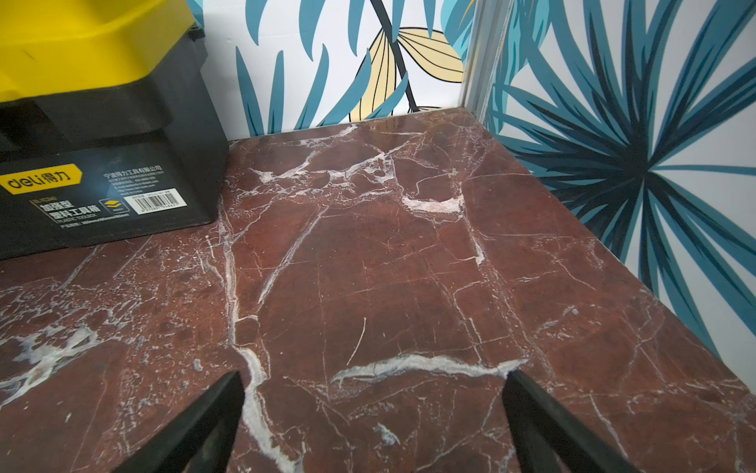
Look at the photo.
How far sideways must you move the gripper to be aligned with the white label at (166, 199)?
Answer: Just about 18.3cm to the left.
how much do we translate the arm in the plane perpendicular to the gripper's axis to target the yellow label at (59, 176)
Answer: Jog 23.9cm to the left and 3.4cm up.
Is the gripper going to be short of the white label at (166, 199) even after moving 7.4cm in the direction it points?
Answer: Yes
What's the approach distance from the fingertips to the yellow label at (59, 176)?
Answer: Estimated 13.4cm.
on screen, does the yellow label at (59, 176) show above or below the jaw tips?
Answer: In the photo, the yellow label at (59, 176) is above the jaw tips.
